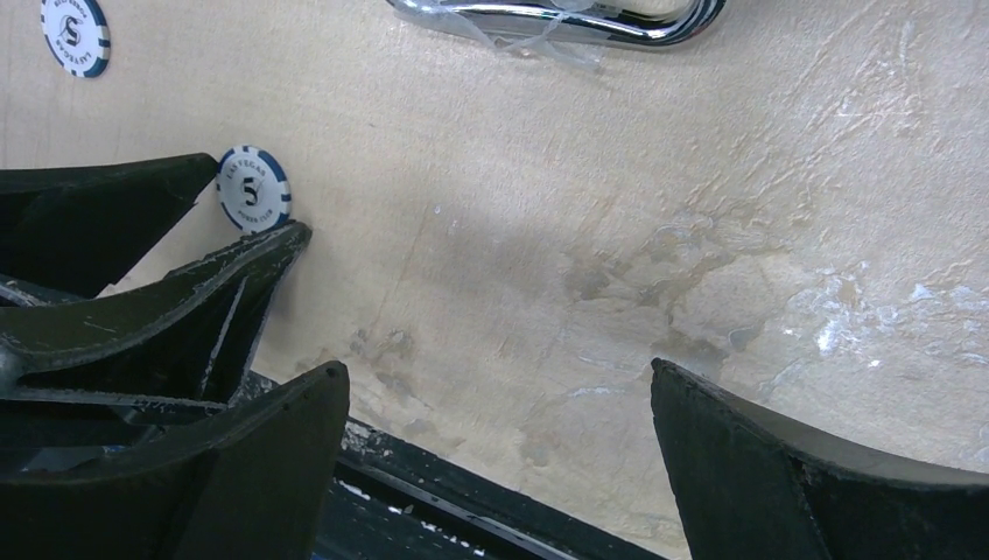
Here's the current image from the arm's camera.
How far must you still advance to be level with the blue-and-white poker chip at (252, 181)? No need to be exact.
The blue-and-white poker chip at (252, 181) lies ahead of the gripper tips, along the gripper axis, by 104mm.

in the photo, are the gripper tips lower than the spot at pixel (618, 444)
No.

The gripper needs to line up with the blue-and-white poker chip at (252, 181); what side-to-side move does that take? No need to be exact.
To be in line with the blue-and-white poker chip at (252, 181), the fingertips should slide 109mm to the left.

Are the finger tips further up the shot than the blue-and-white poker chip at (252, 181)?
No.

